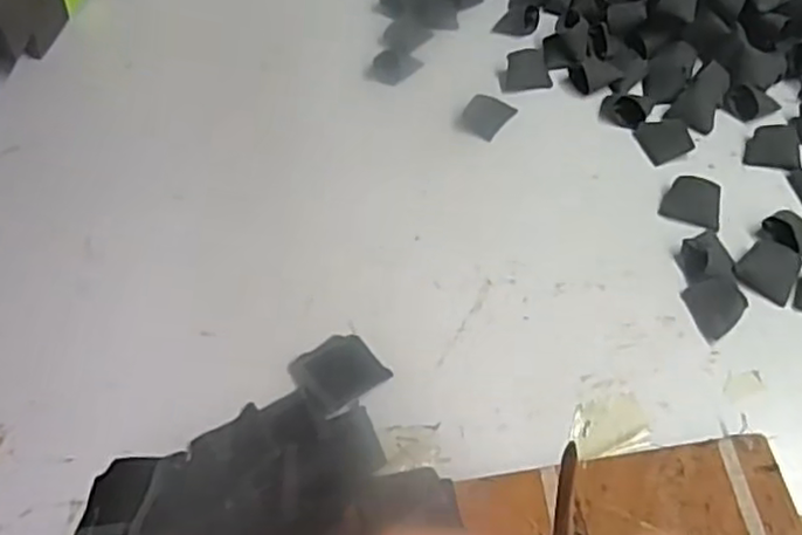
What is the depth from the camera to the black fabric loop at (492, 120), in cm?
65.4
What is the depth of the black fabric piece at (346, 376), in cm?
49.3
